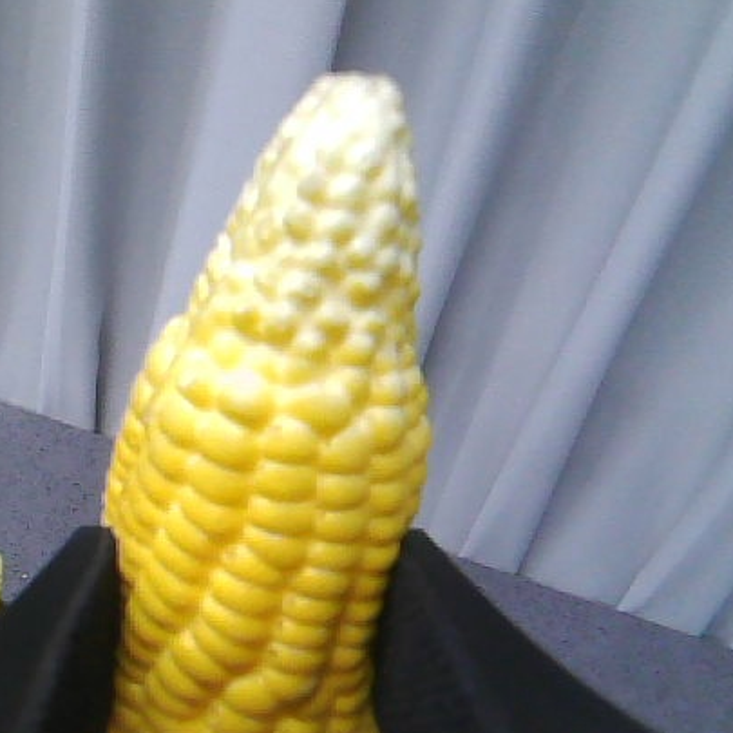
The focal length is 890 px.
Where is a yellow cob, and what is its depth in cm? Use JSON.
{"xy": [266, 475], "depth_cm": 9.7}
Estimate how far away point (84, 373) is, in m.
0.729
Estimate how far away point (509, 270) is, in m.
0.616
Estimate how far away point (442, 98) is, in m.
0.568
